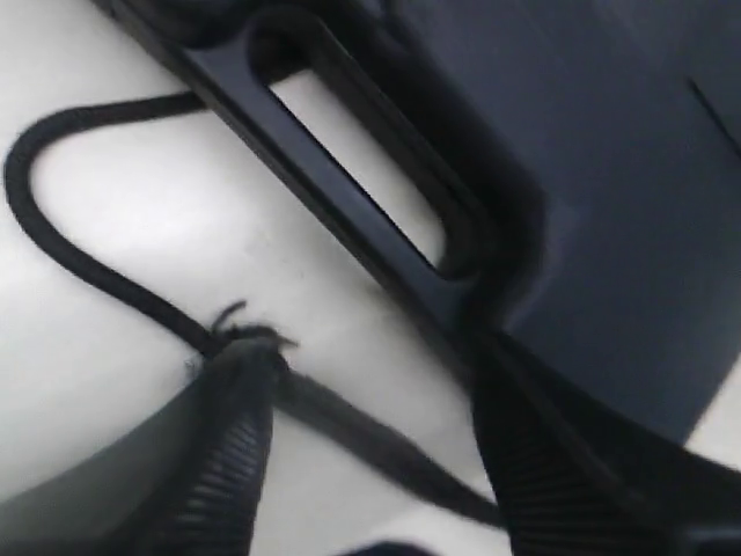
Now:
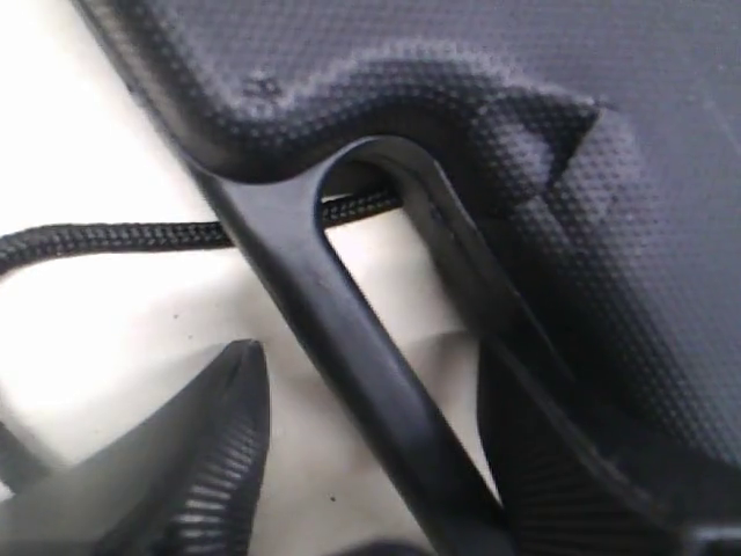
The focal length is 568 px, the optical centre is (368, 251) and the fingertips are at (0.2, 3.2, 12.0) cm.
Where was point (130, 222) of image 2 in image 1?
[123, 101]
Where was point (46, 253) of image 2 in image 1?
[71, 128]
